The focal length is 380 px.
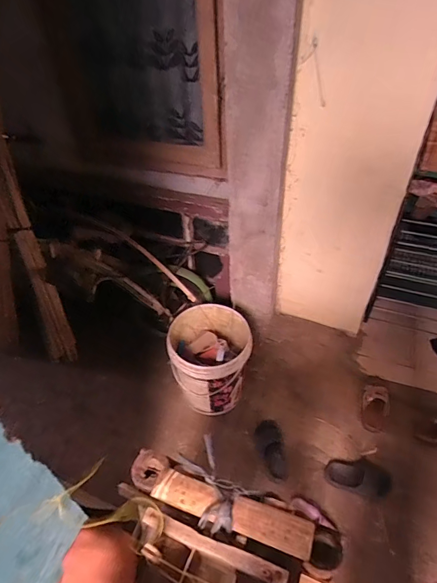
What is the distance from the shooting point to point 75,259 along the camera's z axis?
1648 millimetres

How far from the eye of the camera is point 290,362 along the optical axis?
1759 mm

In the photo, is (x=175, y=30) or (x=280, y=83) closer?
(x=280, y=83)

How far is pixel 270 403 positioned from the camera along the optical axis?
1.64 m

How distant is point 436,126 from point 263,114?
0.69m

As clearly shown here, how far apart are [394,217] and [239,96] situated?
77.0 cm

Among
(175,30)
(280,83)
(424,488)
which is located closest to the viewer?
(280,83)

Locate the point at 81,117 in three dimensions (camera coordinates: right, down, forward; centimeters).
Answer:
(-54.5, -68.9, 150.8)

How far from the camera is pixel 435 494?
1375 mm

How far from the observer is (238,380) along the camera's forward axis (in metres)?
1.48

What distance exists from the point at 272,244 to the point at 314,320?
23.34 inches

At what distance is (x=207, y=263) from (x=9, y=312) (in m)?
0.96

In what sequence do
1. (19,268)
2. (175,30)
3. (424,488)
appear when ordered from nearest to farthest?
(175,30), (424,488), (19,268)

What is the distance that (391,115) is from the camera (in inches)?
48.16

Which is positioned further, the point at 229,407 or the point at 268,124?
the point at 229,407

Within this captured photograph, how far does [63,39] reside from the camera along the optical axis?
4.433ft

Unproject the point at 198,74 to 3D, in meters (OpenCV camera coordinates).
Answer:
(-0.070, -0.753, 1.327)

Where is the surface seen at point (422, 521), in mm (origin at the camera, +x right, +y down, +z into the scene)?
(696, 787, 1330)

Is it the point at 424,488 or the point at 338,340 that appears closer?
the point at 424,488

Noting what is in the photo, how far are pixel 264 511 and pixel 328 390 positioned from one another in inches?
49.48

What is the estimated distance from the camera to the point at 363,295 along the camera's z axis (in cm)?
168.0

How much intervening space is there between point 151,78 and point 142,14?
0.673 ft

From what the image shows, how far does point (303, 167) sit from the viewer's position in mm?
1363
